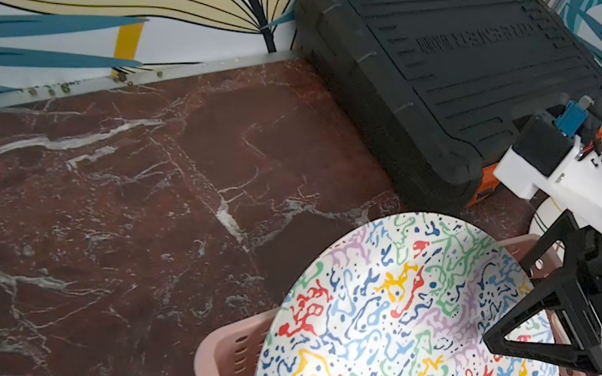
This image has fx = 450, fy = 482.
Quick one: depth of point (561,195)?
About 25.1 centimeters

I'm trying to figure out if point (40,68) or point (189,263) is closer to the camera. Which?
Point (189,263)

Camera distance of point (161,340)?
About 35.4 centimeters

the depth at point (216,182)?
About 44.3 centimeters

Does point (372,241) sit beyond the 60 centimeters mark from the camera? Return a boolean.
False

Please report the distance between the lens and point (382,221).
About 30.6 centimeters

